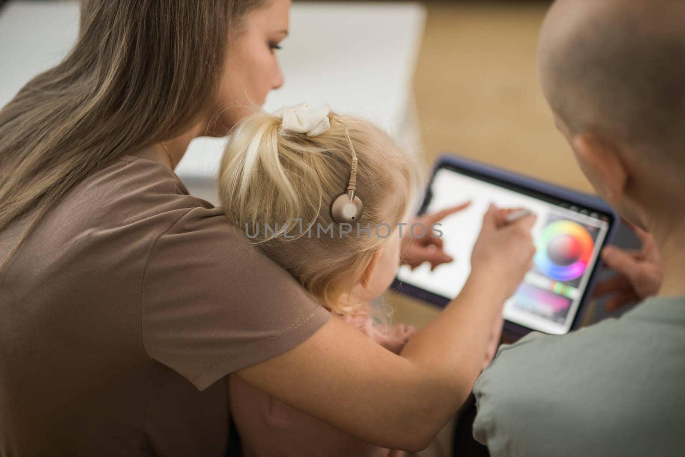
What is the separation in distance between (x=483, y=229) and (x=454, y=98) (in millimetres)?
1439

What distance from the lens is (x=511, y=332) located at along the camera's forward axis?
962 mm

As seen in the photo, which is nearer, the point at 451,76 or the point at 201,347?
the point at 201,347

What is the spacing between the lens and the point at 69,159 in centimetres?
67

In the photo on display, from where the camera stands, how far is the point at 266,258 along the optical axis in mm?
618

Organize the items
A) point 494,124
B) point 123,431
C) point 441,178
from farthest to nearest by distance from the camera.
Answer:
point 494,124 → point 441,178 → point 123,431

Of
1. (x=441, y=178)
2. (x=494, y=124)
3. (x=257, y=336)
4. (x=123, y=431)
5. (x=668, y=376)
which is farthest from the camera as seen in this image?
(x=494, y=124)

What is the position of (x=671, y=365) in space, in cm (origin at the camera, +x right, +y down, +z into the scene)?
(26, 11, 45)

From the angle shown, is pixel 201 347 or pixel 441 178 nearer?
pixel 201 347

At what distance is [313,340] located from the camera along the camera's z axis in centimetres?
61

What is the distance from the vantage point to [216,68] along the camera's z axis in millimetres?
735

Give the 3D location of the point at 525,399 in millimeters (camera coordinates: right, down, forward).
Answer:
(162, 151, 498)

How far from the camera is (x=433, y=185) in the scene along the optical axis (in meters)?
1.09

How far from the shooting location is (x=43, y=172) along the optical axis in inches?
26.3

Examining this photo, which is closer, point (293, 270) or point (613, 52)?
point (613, 52)

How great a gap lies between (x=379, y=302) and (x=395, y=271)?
0.39 feet

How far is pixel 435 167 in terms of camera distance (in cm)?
109

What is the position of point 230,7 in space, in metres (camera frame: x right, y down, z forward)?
(-0.15, -0.29, 0.73)

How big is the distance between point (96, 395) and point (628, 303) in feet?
2.94

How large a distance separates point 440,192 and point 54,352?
72cm

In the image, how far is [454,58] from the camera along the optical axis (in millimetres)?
2336

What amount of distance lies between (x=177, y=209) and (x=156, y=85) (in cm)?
19

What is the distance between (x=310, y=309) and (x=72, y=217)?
276 millimetres
